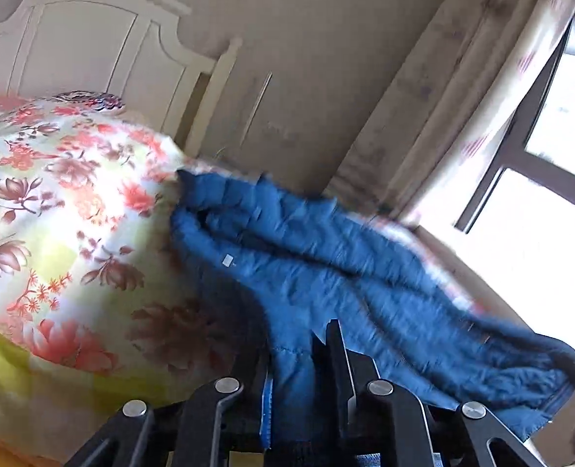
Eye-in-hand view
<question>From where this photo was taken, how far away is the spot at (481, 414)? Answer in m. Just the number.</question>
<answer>0.053</answer>
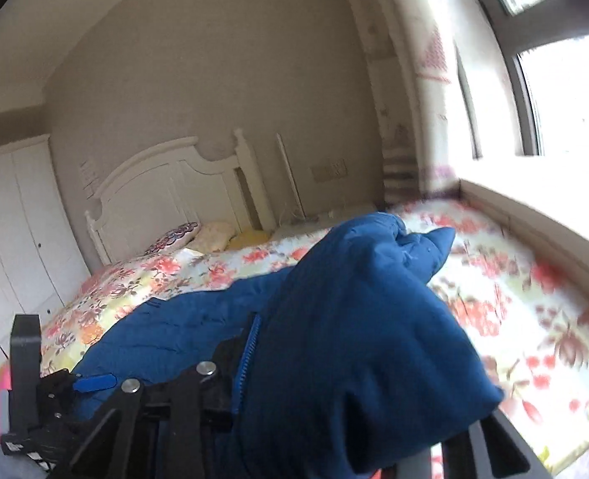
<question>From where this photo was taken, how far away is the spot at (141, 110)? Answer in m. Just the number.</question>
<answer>1.280</answer>
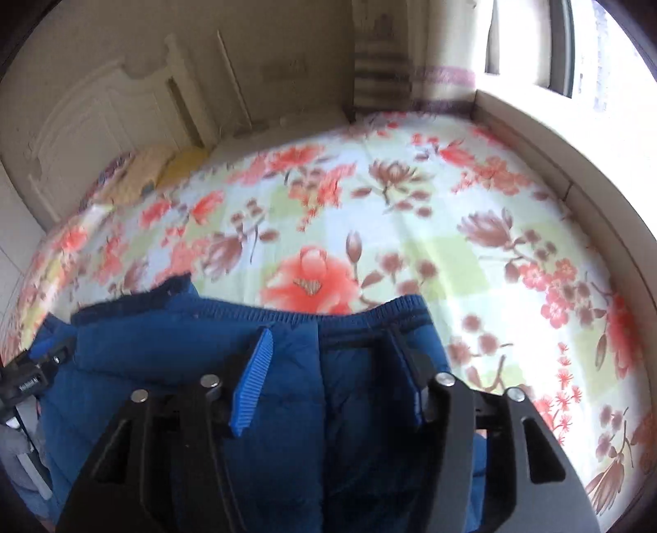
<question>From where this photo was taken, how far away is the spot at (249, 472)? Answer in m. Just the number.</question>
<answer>0.082</answer>
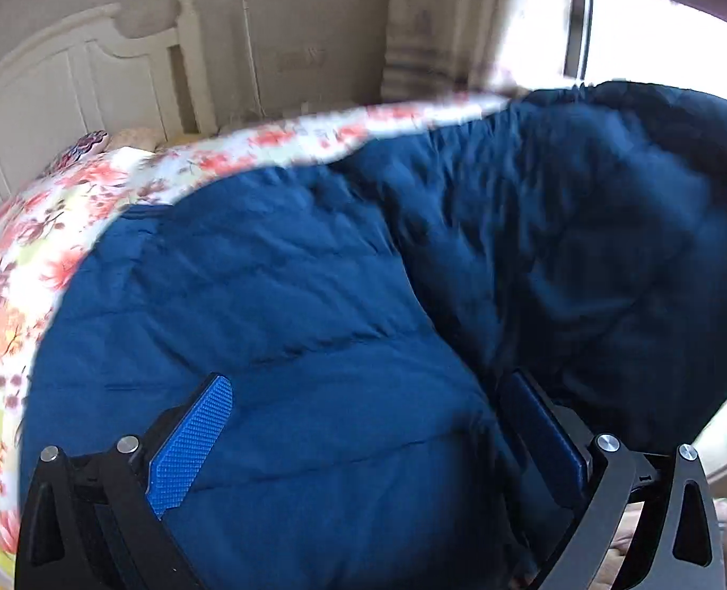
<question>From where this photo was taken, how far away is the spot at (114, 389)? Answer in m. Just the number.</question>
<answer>0.146</answer>
